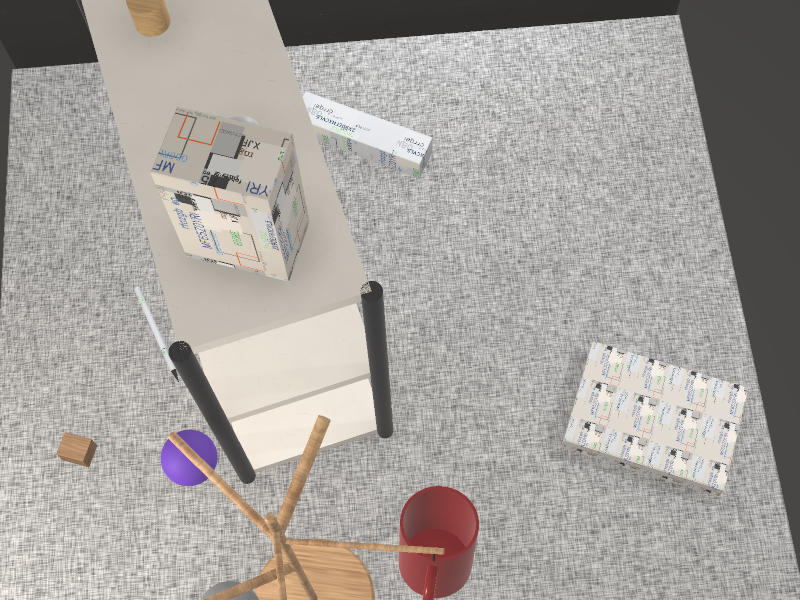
[request] For this image, determine the depth of the box seen at (x=368, y=135). (in feet)
[reply] I'd say 5.2 ft.
[request] Which has the larger distance to the camera, the book seen at (x=656, y=419) or the surface at (x=159, y=259)?
[reply] The book seen at (x=656, y=419) is farther.
[request] So which is further, the cylinder seen at (x=149, y=16) or the surface at (x=680, y=402)?
[reply] The surface at (x=680, y=402) is the farther one.
